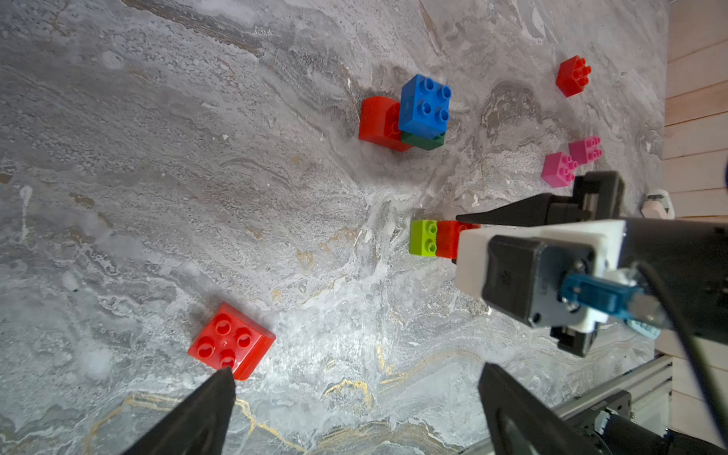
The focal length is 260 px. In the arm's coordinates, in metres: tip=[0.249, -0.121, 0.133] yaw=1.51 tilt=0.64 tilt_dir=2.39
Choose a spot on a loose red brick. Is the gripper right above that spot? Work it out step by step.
Loose red brick: at (230, 340)
Going straight down, the gripper lands at: (293, 302)
Offset right in the image ≈ -0.044 m
Offset up in the image ≈ -0.015 m
Image right, in the arm's axes = (cos(yaw), sin(yaw)) = (cos(1.51), sin(1.51)) = (0.061, 0.998)
Image up, in the arm's axes = (-sin(yaw), cos(yaw)) = (-0.998, 0.061)
Move = offset right × image right + offset up × image up = -0.044 × (0.061, 0.998) + (-0.015) × (-0.998, 0.061) = (0.012, -0.045) m
Target = tip + move = (0.249, -0.121) + (0.012, -0.045) = (0.261, -0.166) m
Length of the move = √(0.012² + (-0.045)²) = 0.047 m
Lined up (within 0.02 m)? 0.047 ≥ 0.02, so no
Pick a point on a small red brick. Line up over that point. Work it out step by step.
Small red brick: at (573, 74)
Going straight down, the gripper lands at: (293, 302)
Offset right in the image ≈ 0.352 m
Offset up in the image ≈ 0.243 m
Image right, in the arm's axes = (cos(yaw), sin(yaw)) = (cos(1.51), sin(1.51)) = (0.061, 0.998)
Image up, in the arm's axes = (-sin(yaw), cos(yaw)) = (-0.998, 0.061)
Move = offset right × image right + offset up × image up = 0.352 × (0.061, 0.998) + 0.243 × (-0.998, 0.061) = (-0.221, 0.366) m
Target = tip + move = (0.249, -0.121) + (-0.221, 0.366) = (0.028, 0.245) m
Length of the move = √((-0.221)² + 0.366²) = 0.428 m
Lined up to begin with (within 0.02 m)? 0.428 ≥ 0.02, so no
